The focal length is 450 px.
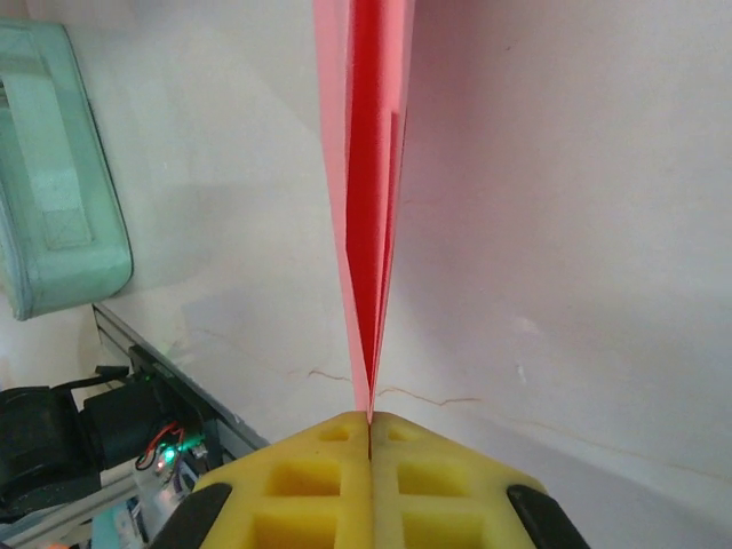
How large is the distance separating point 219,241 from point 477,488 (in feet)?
0.72

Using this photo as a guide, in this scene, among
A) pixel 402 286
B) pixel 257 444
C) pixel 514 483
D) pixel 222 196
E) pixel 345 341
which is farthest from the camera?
pixel 257 444

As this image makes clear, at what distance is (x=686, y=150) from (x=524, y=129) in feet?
0.11

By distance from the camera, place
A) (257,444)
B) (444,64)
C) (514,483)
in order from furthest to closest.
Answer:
(257,444)
(444,64)
(514,483)

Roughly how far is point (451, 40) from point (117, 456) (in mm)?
386

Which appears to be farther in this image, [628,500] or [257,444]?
[257,444]

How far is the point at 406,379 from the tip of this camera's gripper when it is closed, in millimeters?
66

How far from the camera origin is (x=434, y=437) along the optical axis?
79 millimetres

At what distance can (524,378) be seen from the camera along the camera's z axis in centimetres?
12.2

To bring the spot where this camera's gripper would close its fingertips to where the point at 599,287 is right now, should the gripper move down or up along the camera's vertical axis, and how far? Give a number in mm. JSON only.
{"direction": "up", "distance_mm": 31}

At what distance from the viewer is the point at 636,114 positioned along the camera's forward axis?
88 mm

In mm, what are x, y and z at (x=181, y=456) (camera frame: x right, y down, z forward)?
(-158, 157, 385)

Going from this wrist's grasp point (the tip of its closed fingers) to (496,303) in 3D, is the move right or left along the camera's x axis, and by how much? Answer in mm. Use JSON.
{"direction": "right", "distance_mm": 35}

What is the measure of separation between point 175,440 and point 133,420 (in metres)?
0.04

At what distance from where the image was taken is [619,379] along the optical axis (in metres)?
0.10

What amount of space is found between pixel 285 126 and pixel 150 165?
181 millimetres

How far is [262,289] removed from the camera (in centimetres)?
22.8

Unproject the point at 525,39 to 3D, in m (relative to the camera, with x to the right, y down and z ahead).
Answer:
(0.037, -0.053, 0.101)

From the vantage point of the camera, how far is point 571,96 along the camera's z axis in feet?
0.32

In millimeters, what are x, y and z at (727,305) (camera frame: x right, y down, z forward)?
(69, 6, 84)

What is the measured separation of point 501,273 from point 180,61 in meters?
0.21

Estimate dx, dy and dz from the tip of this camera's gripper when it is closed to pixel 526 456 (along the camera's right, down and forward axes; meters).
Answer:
(0.045, 0.018, 0.033)

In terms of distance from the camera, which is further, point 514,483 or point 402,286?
point 402,286

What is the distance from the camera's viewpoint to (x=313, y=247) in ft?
0.60

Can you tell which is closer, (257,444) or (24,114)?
(257,444)

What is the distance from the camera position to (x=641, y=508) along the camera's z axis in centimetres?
10.5

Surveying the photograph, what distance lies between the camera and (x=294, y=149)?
0.18 metres
